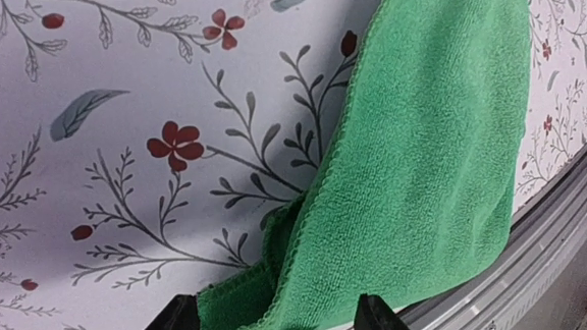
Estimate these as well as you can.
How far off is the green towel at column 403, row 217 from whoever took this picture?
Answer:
141 millimetres
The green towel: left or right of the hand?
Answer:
right
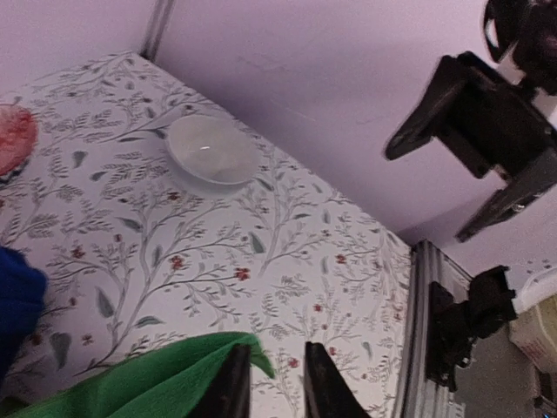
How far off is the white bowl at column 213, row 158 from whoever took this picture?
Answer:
391 millimetres
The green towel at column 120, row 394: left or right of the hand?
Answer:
left
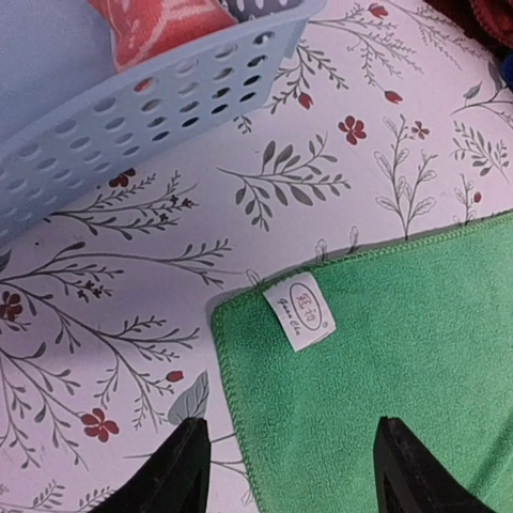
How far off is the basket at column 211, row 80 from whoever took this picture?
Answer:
125 millimetres
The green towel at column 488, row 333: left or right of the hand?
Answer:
right
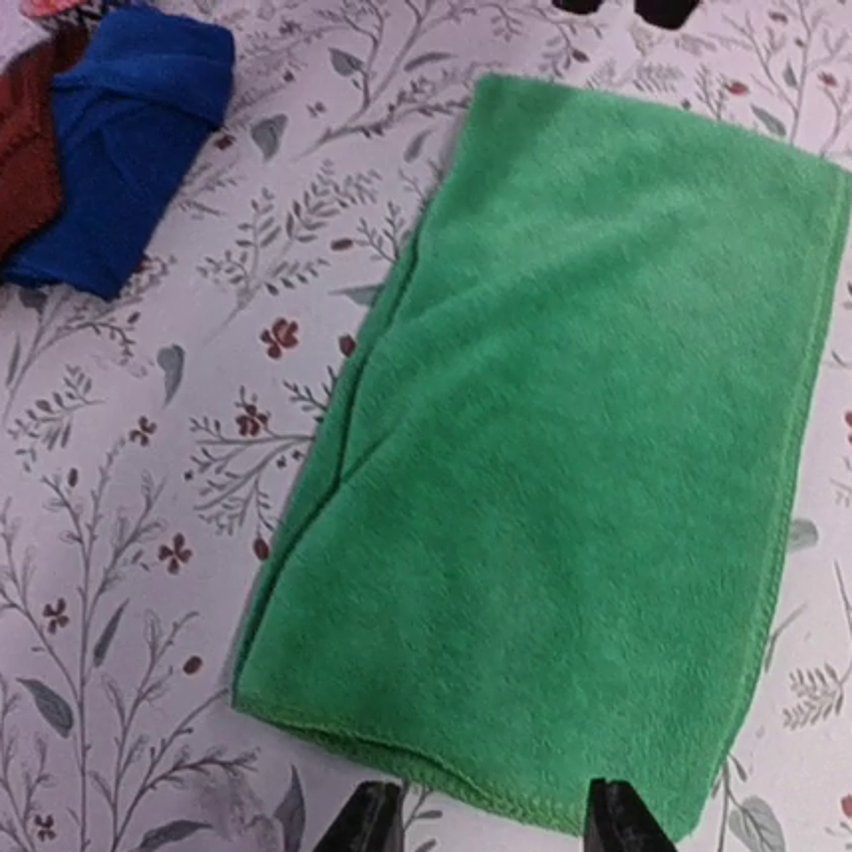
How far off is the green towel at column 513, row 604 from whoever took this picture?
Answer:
202 millimetres
